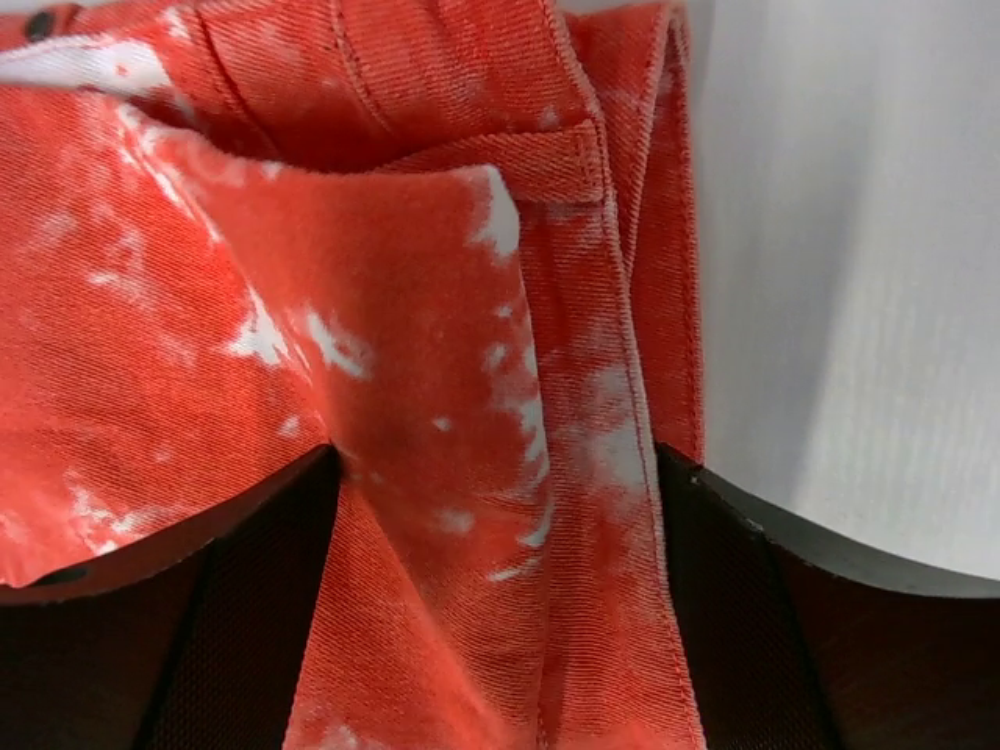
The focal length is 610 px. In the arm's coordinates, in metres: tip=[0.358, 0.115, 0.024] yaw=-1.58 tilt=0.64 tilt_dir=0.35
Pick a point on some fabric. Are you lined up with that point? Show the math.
Fabric: at (380, 230)
Going straight down, the gripper lands at: (489, 461)
Error right in the picture ≈ -0.015 m
Error up in the picture ≈ 0.056 m
Picture right, in the arm's axes = (cos(yaw), sin(yaw)) = (cos(-1.58), sin(-1.58)) = (-0.009, -1.000)
Picture up, in the arm's axes = (-sin(yaw), cos(yaw)) = (1.000, -0.009)
Move = error right × picture right + error up × picture up = -0.015 × (-0.009, -1.000) + 0.056 × (1.000, -0.009) = (0.056, 0.014) m
Target = tip + move = (0.358, 0.115) + (0.056, 0.014) = (0.414, 0.129) m
Length of the move = √(0.056² + 0.014²) = 0.058 m
Lined up (within 0.02 m)? 0.058 ≥ 0.02, so no
